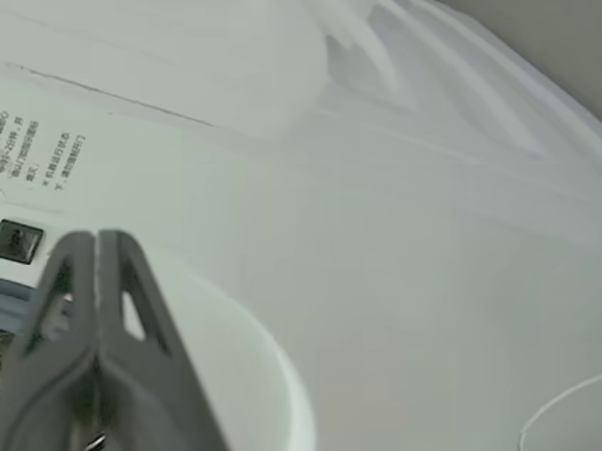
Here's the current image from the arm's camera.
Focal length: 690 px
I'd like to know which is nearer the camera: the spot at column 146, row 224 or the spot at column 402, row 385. The spot at column 146, row 224
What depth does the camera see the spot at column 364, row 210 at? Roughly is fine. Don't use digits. Three hundred forty-six millimetres
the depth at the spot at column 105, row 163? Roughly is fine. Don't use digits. Two hundred eighty-eight millimetres
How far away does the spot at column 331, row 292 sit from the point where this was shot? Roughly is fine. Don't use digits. Three hundred seventy-five millimetres
